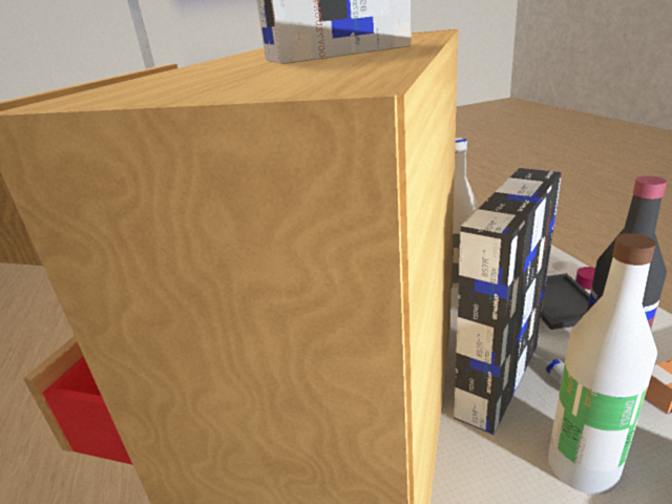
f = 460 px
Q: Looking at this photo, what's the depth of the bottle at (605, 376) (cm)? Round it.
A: approximately 44 cm
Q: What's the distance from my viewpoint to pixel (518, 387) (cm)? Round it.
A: approximately 66 cm
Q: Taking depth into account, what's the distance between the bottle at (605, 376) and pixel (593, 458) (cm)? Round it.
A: approximately 11 cm
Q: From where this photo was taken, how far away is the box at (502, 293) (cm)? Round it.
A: approximately 50 cm
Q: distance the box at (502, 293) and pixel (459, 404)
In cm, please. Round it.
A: approximately 19 cm
